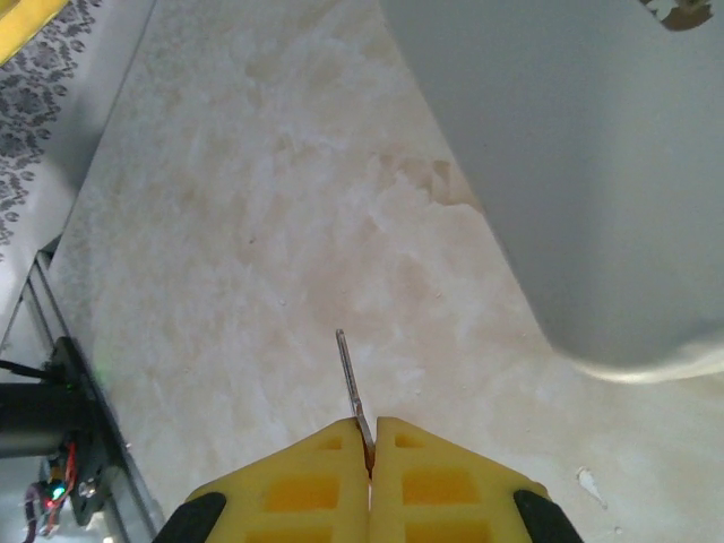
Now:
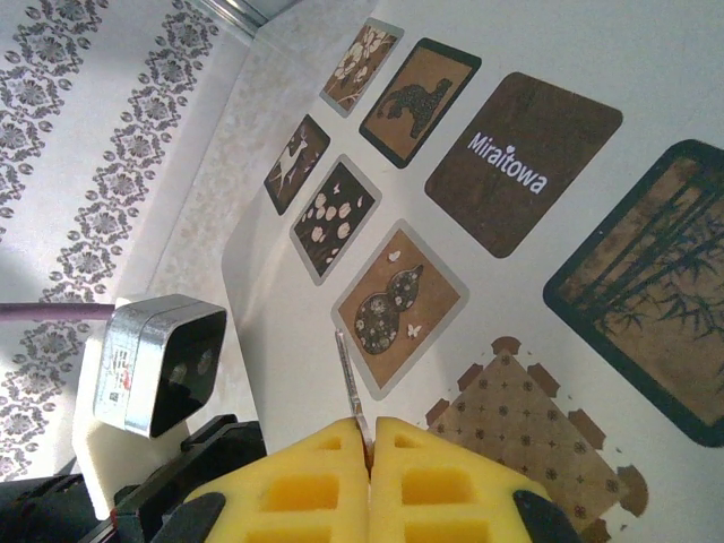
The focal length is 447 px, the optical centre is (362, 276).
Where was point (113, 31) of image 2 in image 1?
out of view
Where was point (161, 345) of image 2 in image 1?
out of view
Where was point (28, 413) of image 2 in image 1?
[5, 179]
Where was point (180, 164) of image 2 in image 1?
out of view
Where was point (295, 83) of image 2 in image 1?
out of view
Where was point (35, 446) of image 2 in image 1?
[16, 216]
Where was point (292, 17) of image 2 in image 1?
out of view
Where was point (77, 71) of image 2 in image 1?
out of view
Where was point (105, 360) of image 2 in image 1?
out of view
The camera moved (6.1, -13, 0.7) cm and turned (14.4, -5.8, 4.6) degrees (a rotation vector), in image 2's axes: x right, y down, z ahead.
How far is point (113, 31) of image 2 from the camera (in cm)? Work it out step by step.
Match in image 1: out of view, so can't triangulate
Estimated depth ≈ 59.0 cm
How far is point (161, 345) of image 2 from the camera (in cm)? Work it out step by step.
Match in image 1: out of view, so can't triangulate
Estimated depth ≈ 14.6 cm
